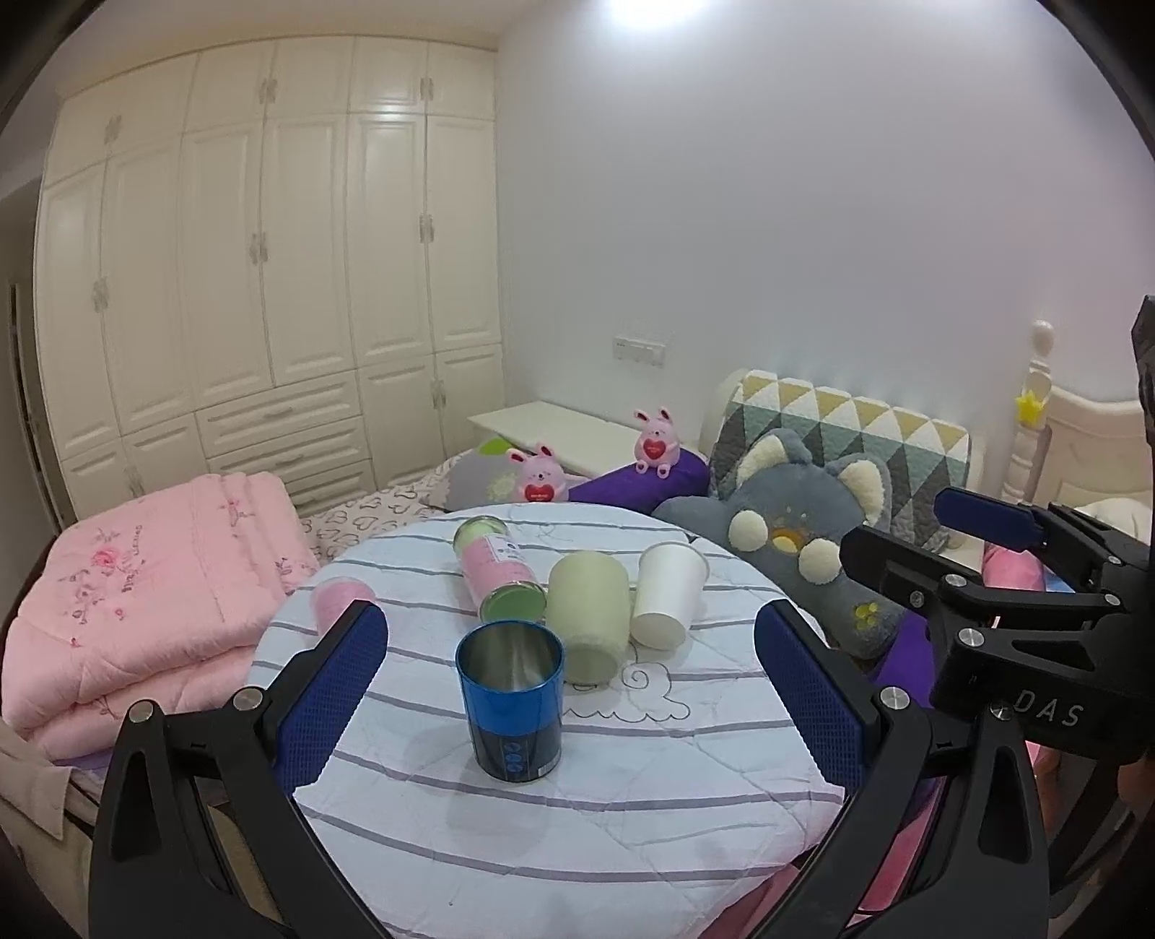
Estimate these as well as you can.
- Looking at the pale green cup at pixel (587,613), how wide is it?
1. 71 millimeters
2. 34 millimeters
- 1. 71 millimeters
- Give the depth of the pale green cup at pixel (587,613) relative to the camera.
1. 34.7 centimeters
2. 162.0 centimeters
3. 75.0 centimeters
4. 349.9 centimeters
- 1. 34.7 centimeters
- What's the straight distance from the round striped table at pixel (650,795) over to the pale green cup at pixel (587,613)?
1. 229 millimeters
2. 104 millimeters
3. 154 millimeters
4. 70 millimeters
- 3. 154 millimeters
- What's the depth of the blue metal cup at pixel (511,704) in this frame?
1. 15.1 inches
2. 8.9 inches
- 2. 8.9 inches
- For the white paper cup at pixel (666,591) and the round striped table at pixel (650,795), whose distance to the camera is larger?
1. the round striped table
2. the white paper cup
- 2. the white paper cup
